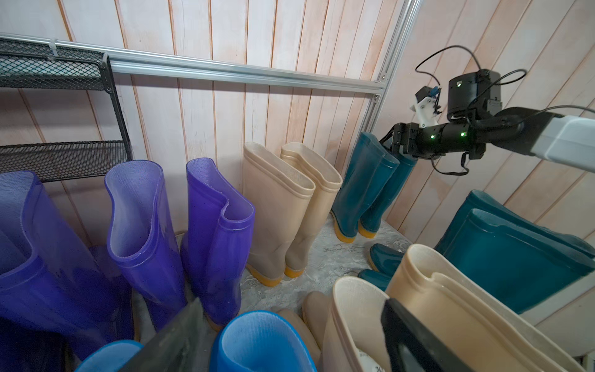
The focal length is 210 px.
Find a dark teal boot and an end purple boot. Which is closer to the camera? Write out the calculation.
Dark teal boot: pixel (372, 164), depth ≈ 49.0 cm
End purple boot: pixel (218, 238), depth ≈ 25.1 cm
Compare the depths: 25.1 < 49.0
Closer to the camera: end purple boot
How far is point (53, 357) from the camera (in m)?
0.27
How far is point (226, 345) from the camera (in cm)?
13.5
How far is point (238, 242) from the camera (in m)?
0.26
